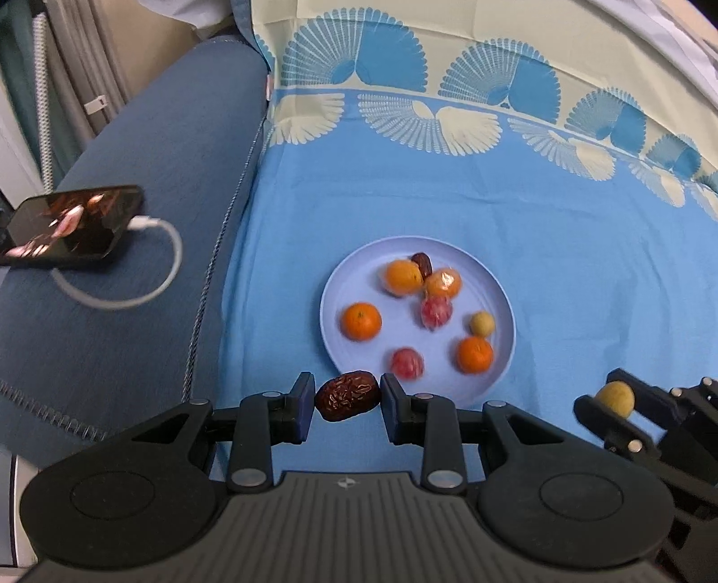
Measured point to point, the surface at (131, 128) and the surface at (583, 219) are sixty-four centimetres apart.
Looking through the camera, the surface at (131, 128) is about twenty-eight centimetres away.
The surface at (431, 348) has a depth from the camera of thirty-two centimetres.
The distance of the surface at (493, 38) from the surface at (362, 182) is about forty centimetres.
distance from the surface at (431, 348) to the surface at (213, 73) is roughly forty-seven centimetres
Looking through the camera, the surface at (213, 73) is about thirty-seven centimetres away.
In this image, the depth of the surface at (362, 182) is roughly forty-five centimetres.
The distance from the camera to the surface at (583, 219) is forty-three centimetres.
